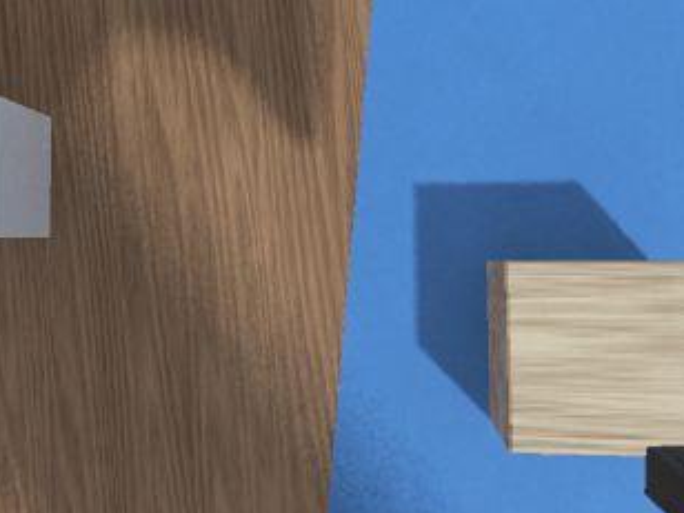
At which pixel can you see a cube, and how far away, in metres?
(598, 356), 0.244 metres

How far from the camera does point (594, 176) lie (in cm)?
29.4

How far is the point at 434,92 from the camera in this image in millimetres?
297

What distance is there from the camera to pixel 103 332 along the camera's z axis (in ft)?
0.996

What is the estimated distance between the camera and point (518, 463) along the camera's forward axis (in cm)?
29.5

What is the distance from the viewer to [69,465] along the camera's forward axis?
304mm

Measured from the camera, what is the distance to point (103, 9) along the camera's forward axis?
0.304 metres
